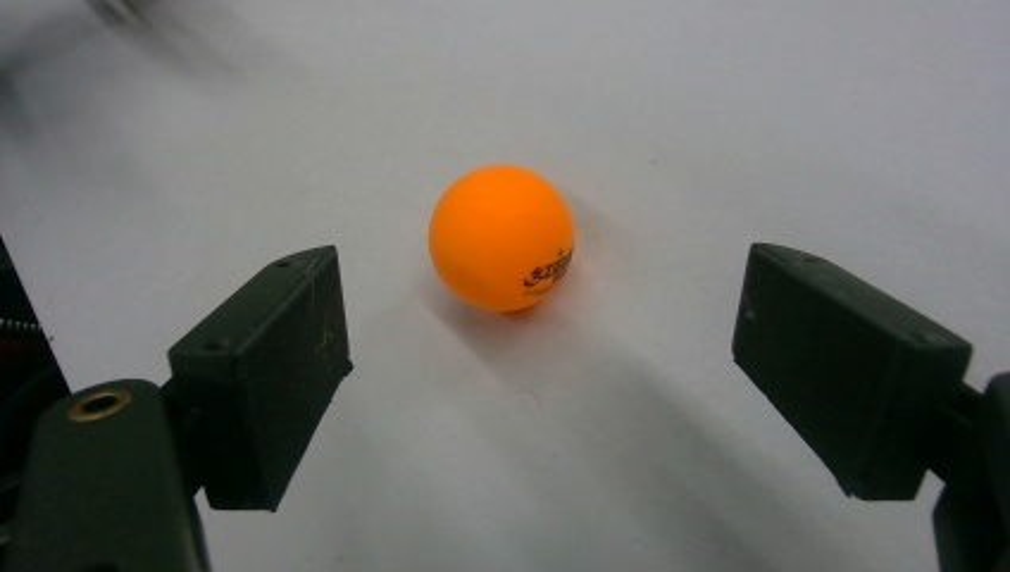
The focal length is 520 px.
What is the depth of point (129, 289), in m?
0.192
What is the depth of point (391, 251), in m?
0.174
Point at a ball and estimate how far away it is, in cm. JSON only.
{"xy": [501, 239], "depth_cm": 12.5}
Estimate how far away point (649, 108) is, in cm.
18.2
